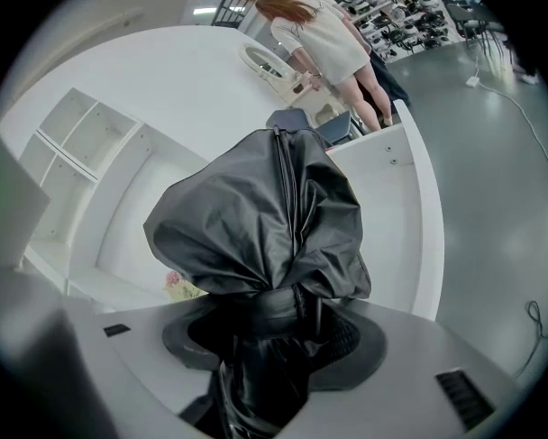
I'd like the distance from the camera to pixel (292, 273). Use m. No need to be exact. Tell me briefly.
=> Pixel (292, 273) sits 0.08m from the camera.
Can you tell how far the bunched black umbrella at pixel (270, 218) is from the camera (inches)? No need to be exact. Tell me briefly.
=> In this image, the depth of the bunched black umbrella at pixel (270, 218) is roughly 3in.
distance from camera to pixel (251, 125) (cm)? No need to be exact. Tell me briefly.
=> From the viewpoint of this photo, pixel (251, 125) is 93cm away.
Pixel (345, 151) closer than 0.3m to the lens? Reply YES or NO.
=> YES
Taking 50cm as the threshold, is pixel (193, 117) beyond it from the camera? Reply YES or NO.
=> YES
